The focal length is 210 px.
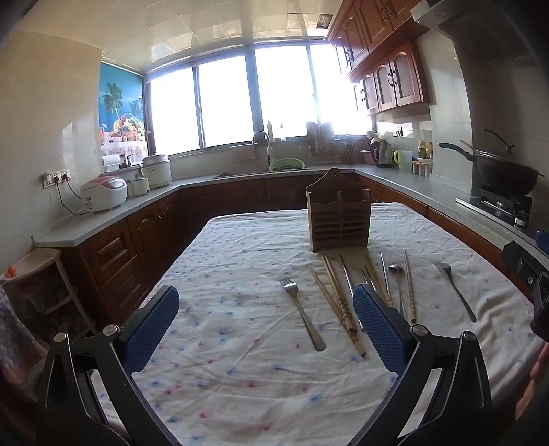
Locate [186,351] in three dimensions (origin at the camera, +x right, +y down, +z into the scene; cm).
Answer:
(-10.9, 17.6, 24.4)

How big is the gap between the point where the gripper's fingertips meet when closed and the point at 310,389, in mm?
164

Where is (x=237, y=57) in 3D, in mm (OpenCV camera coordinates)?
(-305, -1930, 1855)

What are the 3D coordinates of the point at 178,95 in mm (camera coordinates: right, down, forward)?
(-1019, -1552, 2042)

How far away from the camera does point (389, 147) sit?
144.0 cm

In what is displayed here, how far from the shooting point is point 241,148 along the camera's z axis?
2040 millimetres

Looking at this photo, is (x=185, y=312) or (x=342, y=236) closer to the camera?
(x=185, y=312)

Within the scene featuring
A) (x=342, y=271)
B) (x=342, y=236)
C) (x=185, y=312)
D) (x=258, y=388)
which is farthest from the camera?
(x=342, y=236)

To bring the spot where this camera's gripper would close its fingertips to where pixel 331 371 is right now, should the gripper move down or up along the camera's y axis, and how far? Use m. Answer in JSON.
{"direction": "down", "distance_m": 0.138}

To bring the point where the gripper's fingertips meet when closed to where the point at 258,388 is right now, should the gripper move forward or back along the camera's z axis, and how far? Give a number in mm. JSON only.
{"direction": "forward", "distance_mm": 59}

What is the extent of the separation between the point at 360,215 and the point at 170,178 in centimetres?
179.6

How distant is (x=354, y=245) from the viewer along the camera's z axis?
1.569 ft

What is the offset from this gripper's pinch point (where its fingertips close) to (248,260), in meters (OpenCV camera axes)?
(-0.036, 0.046, 0.349)

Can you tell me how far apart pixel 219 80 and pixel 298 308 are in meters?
2.51

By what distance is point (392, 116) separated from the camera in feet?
4.86

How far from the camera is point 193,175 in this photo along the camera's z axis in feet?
7.16

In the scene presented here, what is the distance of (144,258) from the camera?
1.15 meters

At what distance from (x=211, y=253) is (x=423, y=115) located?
1.70 m

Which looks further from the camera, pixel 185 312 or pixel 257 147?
pixel 257 147

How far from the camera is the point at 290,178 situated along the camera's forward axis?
1572 millimetres

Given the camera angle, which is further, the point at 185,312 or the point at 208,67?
the point at 208,67

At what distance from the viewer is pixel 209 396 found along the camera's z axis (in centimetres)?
17.7

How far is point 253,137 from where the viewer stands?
200.3 centimetres

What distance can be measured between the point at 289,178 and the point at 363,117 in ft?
3.81

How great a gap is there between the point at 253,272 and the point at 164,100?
2.60 metres

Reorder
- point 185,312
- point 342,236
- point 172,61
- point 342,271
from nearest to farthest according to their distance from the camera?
1. point 185,312
2. point 342,271
3. point 342,236
4. point 172,61

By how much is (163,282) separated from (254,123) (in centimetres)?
210.8
